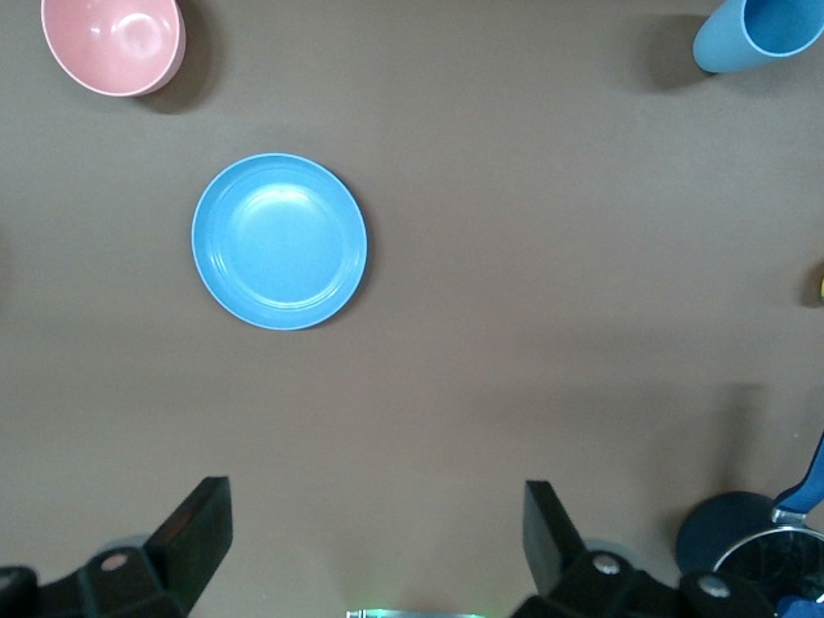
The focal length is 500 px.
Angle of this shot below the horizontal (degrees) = 78°
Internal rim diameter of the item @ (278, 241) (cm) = 18.6 centimetres
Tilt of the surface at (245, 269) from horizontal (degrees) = 1°
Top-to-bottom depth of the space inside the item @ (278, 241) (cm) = 1.6 centimetres
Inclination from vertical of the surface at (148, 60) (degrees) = 80°
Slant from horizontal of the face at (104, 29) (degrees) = 21°
